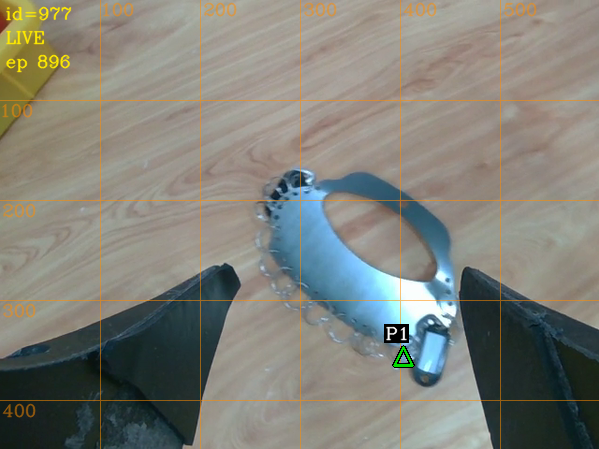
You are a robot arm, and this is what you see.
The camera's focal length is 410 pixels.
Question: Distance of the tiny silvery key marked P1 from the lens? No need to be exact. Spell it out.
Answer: thirty-two centimetres

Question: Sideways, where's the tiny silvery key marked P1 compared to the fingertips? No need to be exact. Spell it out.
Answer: right: five centimetres

